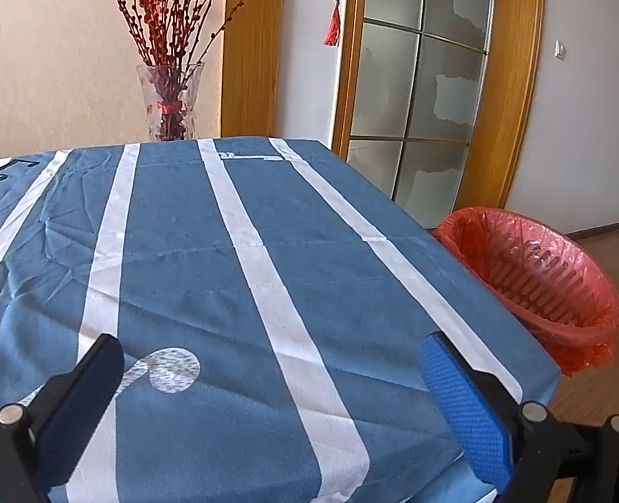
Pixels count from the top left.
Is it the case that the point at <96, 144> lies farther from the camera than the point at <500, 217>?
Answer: yes
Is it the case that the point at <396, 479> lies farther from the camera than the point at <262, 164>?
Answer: no
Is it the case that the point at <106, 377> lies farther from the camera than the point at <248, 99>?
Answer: no
